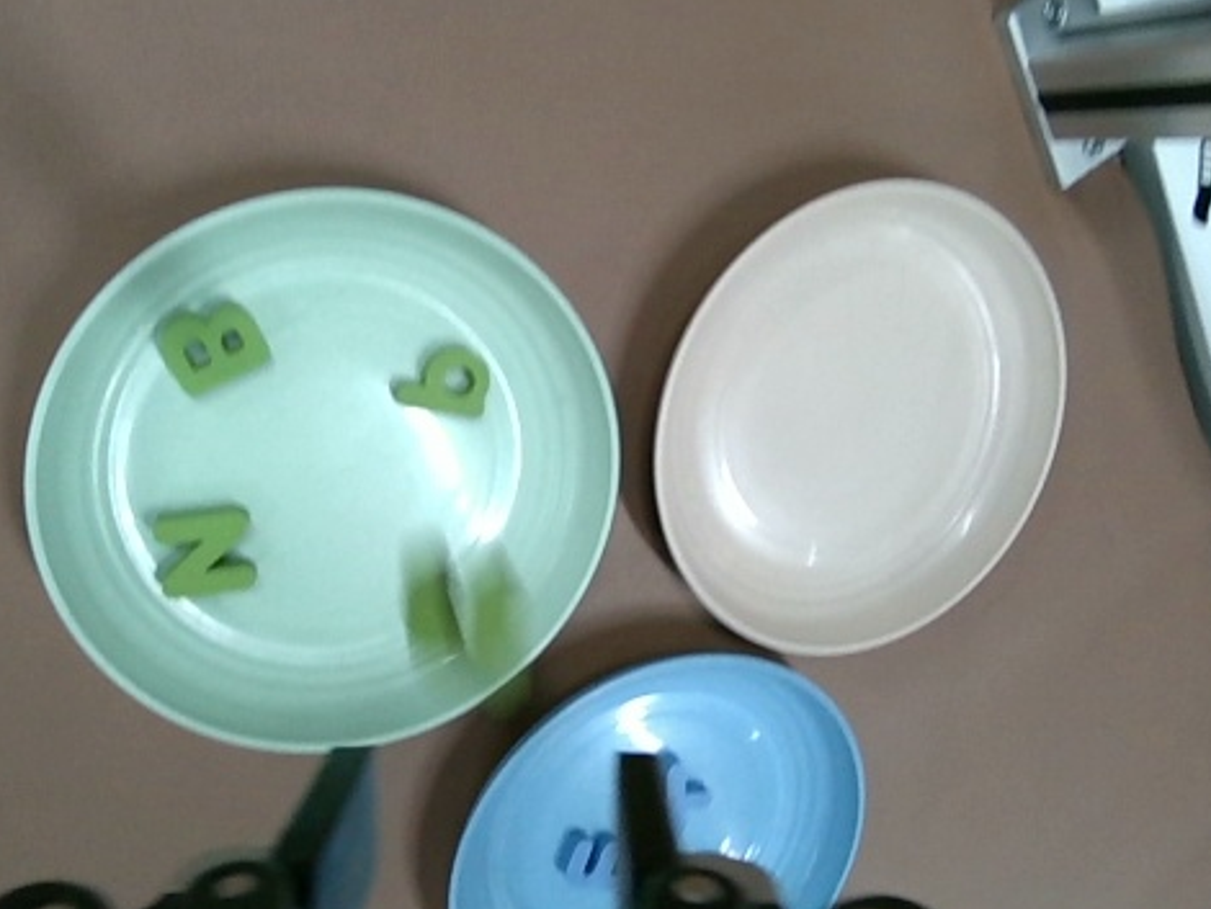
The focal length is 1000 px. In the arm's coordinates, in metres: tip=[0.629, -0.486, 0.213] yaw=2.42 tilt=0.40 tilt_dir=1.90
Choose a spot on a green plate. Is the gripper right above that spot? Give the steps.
Green plate: at (323, 485)
Going straight down, the gripper lands at: (323, 483)
Gap right in the image ≈ 0.000 m
Gap up in the image ≈ -0.001 m
Image right, in the arm's axes = (cos(yaw), sin(yaw)) = (cos(2.42), sin(2.42)) = (-0.751, 0.661)
Image up, in the arm's axes = (-sin(yaw), cos(yaw)) = (-0.661, -0.751)
Move = gap right · image right + gap up · image up = 0.000 · (-0.751, 0.661) + (-0.001) · (-0.661, -0.751) = (0.001, 0.001) m
Target = tip + move = (0.629, -0.486) + (0.001, 0.001) = (0.630, -0.485) m
Length of the move = √(0.001² + 0.001²) = 0.001 m
Lined up (within 0.02 m)? 0.001 < 0.02, so yes
